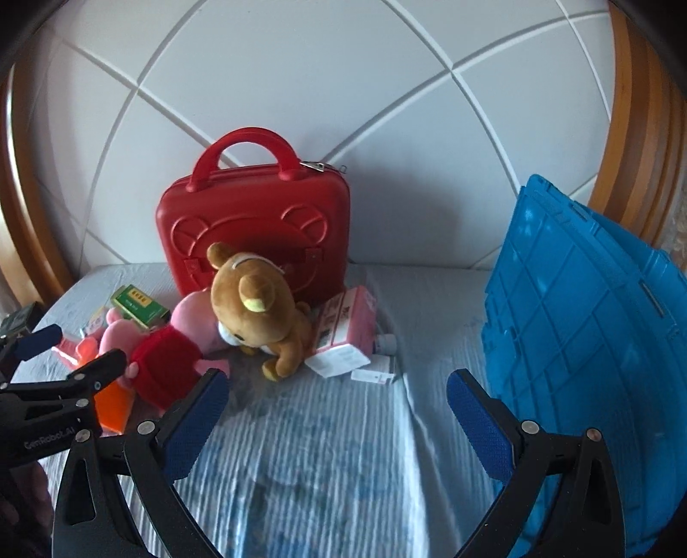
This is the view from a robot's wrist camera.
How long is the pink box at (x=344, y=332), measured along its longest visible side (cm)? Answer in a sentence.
Tip to tip, the pink box at (x=344, y=332) measures about 13.5 centimeters.
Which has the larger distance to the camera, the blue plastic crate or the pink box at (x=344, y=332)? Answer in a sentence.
Of the blue plastic crate and the pink box at (x=344, y=332), the more distant from the viewpoint is the pink box.
